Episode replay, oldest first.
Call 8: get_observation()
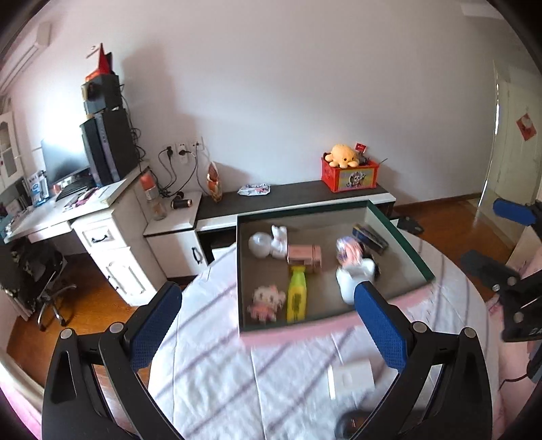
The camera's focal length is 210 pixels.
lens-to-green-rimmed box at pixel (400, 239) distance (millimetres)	306
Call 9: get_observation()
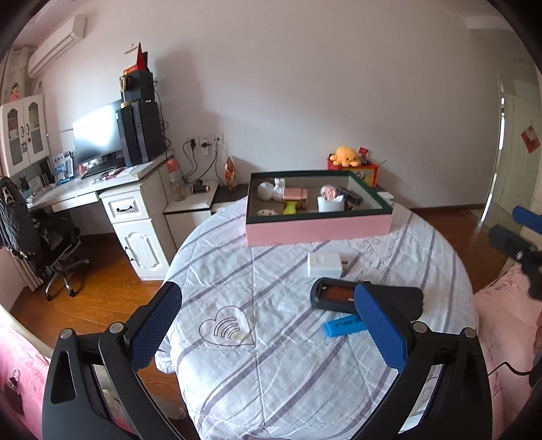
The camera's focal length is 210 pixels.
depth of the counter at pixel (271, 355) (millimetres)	195
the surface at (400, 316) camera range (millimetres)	70
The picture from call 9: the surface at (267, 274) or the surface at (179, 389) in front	surface at (267, 274)
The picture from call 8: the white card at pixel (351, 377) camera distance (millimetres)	171
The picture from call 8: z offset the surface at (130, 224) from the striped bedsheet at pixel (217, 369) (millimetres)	652
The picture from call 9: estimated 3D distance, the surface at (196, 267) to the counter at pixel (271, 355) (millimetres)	188
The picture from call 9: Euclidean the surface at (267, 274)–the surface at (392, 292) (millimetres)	180
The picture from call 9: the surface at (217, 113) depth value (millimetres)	1223
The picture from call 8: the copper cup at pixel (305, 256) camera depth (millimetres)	307
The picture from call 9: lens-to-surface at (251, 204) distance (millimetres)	426
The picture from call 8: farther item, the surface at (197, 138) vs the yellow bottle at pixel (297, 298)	surface at (197, 138)
